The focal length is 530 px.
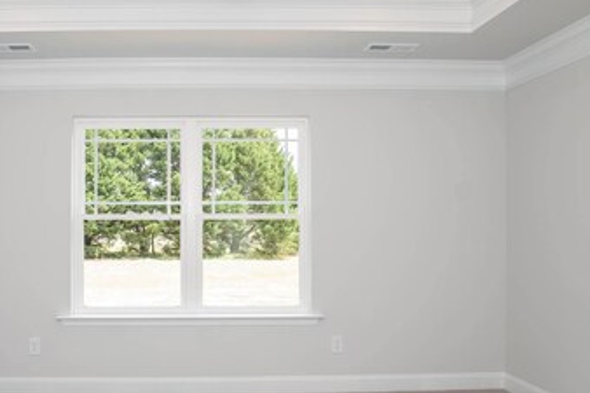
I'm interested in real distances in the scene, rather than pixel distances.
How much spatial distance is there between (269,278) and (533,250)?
1855mm

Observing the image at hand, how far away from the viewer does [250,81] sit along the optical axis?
4.02m

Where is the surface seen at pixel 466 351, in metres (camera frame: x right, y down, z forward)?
(1.26, 1.19, 4.25)

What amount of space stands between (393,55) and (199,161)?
5.15 ft

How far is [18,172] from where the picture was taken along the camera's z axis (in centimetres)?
363

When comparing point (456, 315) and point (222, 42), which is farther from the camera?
point (456, 315)

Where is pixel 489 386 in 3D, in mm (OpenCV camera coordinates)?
(1432, 1456, 4261)

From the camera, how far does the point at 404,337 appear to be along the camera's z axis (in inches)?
163

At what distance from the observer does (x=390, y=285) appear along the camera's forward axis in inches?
163

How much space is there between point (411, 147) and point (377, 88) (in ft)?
1.68

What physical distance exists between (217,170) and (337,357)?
1689 millimetres

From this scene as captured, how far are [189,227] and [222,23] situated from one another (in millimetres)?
1496

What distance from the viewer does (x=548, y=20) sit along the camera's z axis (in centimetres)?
355

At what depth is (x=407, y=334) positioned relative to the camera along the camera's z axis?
4152 millimetres

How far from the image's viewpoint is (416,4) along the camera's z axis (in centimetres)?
353

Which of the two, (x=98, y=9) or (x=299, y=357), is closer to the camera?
(x=98, y=9)

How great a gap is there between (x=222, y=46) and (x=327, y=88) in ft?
2.98

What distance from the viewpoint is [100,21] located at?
10.3 feet

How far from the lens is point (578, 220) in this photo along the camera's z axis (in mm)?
3705

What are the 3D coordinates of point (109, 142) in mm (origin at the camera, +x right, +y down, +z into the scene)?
(-1432, -419, 3896)

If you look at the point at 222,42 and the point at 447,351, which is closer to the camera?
the point at 222,42
